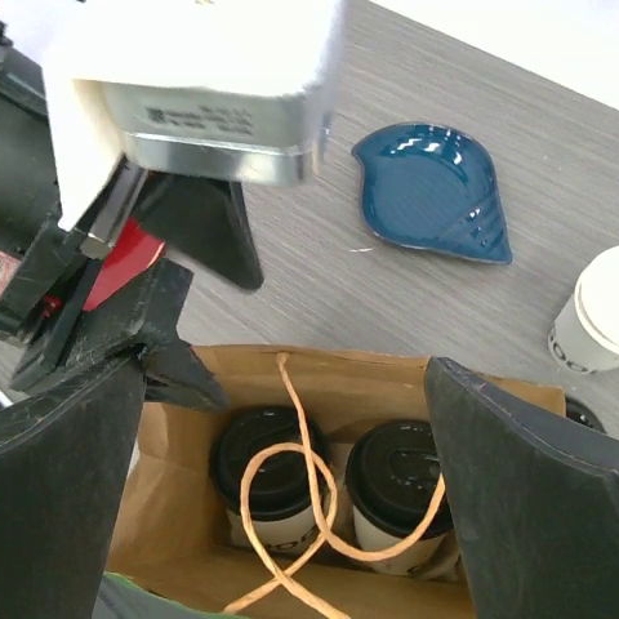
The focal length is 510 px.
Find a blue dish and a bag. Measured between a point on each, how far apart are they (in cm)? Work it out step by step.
Blue dish: at (428, 177), depth ≈ 57.5 cm
Bag: at (170, 548), depth ≈ 31.7 cm
Difference in the image plane ≈ 38.0 cm
Depth difference = 57.5 - 31.7 = 25.8 cm
Total distance = √(difference in the image plane² + depth difference²) = √(38.0² + 25.8²) = 45.9 cm
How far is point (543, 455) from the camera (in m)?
0.08
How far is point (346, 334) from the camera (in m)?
0.53
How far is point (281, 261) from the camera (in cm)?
57.7
